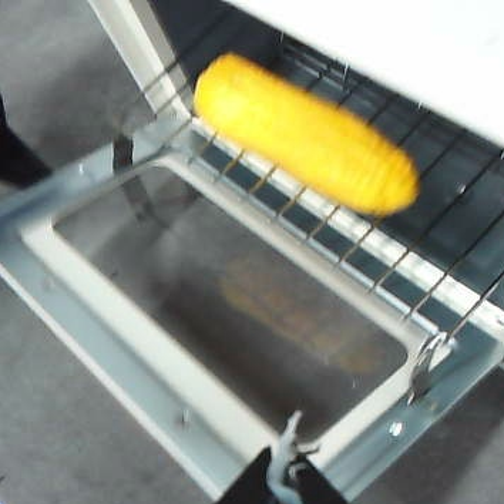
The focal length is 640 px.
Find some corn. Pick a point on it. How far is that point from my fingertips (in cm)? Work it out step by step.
Where the fingertips would meet: at (282, 463), depth ≈ 13.4 cm
Corn: at (308, 135), depth ≈ 32.5 cm
Forward = object depth − fingertip depth = 32.5 − 13.4 = 19.1 cm
Right of the fingertips ≈ 1.3 cm
Down from the fingertips ≈ -12.9 cm
Total distance = √(forward² + right² + down²) = √(19.1² + 1.3² + (-12.9)²) = 23.1 cm
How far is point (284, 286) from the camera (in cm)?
42.7
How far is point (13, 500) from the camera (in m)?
0.412
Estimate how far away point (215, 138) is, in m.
0.437
